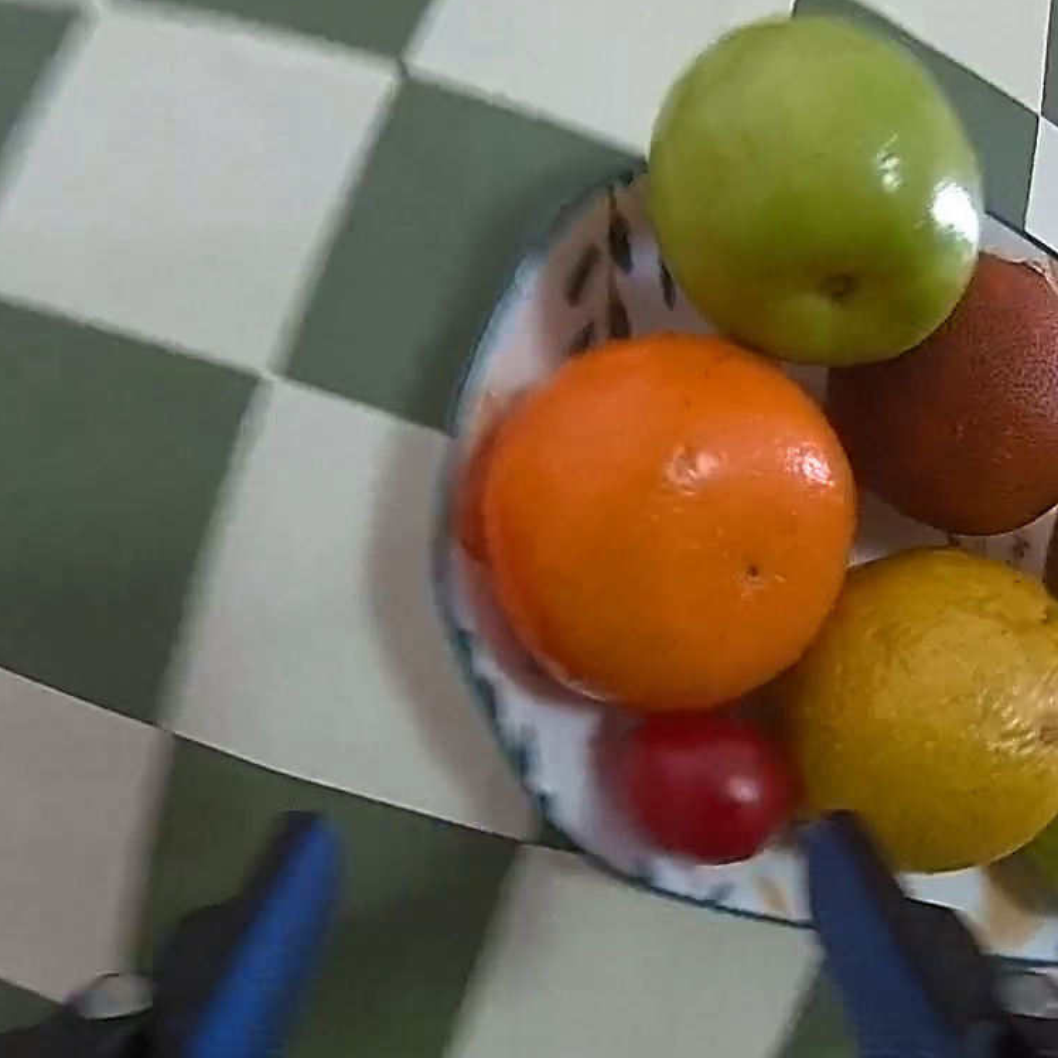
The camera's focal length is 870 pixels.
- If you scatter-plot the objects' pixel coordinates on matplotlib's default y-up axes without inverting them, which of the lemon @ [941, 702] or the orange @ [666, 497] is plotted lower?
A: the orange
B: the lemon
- A
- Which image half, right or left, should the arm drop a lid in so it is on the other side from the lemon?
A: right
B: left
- B
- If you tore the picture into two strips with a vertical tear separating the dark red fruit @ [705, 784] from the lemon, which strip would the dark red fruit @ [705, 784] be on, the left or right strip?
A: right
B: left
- B
